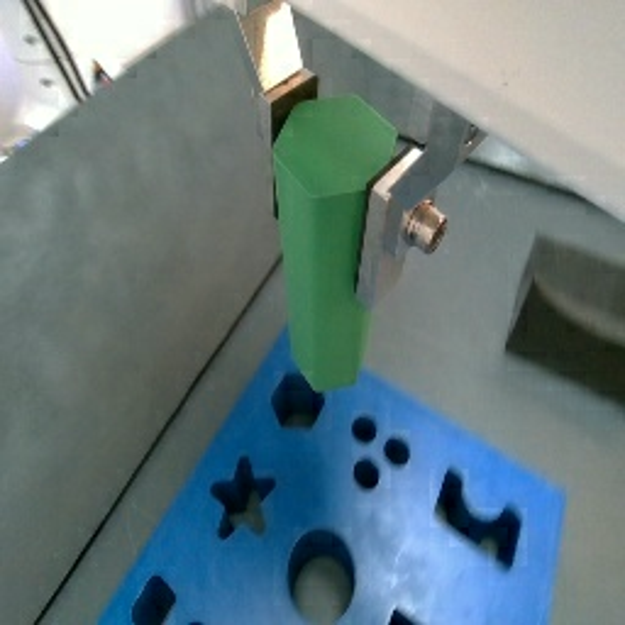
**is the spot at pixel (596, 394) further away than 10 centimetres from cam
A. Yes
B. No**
A

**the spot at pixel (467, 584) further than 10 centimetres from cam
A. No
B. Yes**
B

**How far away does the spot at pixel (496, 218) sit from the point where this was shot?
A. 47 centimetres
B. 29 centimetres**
A

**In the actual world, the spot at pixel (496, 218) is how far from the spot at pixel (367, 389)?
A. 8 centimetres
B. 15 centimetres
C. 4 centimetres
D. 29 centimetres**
D

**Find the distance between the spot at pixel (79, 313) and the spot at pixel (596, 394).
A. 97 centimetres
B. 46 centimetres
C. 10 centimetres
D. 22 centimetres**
B

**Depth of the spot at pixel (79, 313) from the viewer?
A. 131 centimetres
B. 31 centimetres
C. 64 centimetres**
B

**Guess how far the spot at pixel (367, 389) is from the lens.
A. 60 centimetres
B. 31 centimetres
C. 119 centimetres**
B

